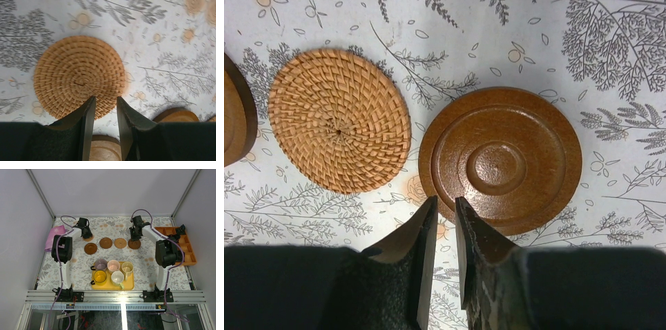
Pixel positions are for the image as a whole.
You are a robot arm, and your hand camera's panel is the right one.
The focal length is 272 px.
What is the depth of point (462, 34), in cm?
16.3
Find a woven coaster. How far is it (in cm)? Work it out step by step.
Location: (338, 120)
Edges: (297, 57), (385, 184)
Size in the image = √((385 - 297)² + (184 - 57)²) = 155 px
Real size ≈ 10.6 cm
Depth = focal length · real size / size in the image = 272 · 10.6 / 155 = 18.6 cm
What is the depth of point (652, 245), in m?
0.206
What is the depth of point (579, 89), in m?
0.167
